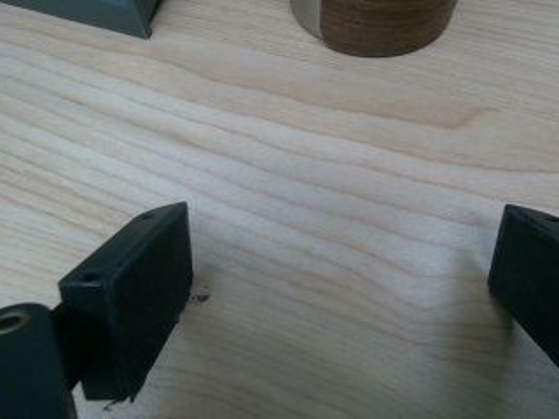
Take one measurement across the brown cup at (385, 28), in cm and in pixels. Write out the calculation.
Real size ≈ 5.1 cm
Edges: (306, 28), (444, 28)
Size in the image = 444 - 306 = 138 px
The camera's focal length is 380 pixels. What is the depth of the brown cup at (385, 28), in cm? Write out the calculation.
Distance from the camera = focal length × real size / size in the image = 380 × 5.1 / 138 = 14.0 cm
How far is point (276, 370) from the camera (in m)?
0.093
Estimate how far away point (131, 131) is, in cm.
12.7
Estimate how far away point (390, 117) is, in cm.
12.8
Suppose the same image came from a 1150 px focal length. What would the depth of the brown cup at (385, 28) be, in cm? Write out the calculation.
Distance from the camera = focal length × real size / size in the image = 1150 × 5.1 / 138 = 42.5 cm
